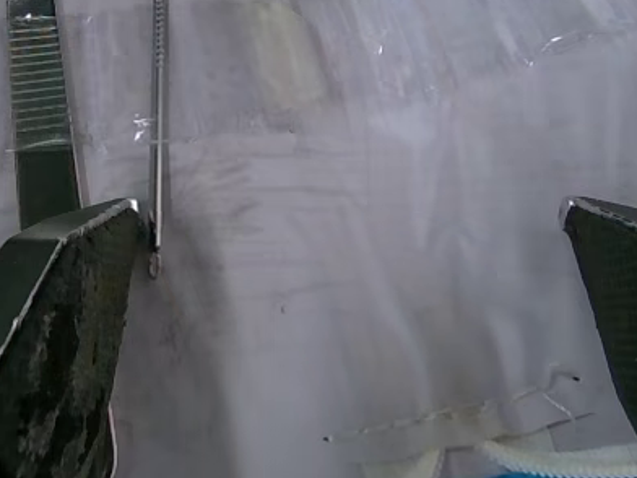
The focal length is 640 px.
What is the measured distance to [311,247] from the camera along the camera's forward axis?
10.8 centimetres

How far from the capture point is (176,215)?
0.350 feet

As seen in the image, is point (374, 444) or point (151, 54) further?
point (151, 54)

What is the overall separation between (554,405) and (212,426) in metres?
0.051

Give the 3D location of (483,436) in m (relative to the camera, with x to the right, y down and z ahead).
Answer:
(0.024, 0.029, 0.099)

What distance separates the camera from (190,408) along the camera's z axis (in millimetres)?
95

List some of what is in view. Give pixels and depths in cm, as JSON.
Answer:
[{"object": "thin probe", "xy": [156, 39], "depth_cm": 12.1}]

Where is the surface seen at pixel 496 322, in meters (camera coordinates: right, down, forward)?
(0.028, 0.013, 0.105)

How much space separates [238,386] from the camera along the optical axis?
9.7cm

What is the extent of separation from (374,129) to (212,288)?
4.1 centimetres

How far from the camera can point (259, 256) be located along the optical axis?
0.347 ft

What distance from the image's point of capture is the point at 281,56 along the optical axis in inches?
4.79

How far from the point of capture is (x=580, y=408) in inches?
3.93

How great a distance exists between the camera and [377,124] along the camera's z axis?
11.7cm

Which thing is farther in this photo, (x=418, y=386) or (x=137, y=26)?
(x=137, y=26)
